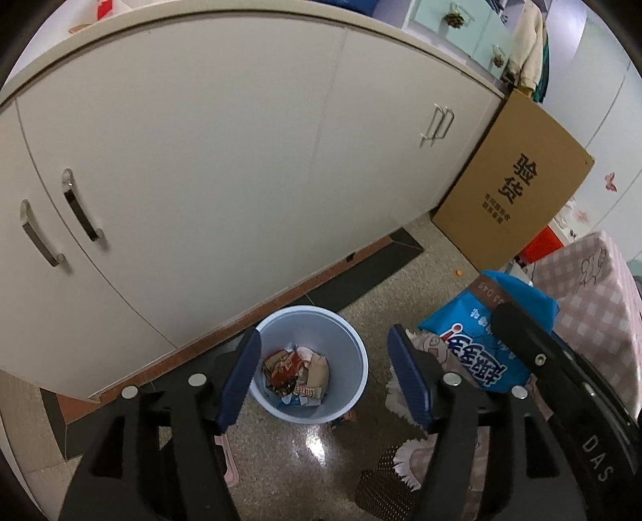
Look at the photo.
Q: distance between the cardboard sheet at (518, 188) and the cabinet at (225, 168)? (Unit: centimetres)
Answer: 107.2 centimetres
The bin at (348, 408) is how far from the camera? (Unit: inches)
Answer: 16.4 inches
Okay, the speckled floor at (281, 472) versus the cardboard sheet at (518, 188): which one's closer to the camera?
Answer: the speckled floor
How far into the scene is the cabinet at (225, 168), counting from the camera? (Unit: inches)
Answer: 11.2 inches
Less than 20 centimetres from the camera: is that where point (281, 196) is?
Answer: no
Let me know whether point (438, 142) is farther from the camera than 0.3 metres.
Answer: yes
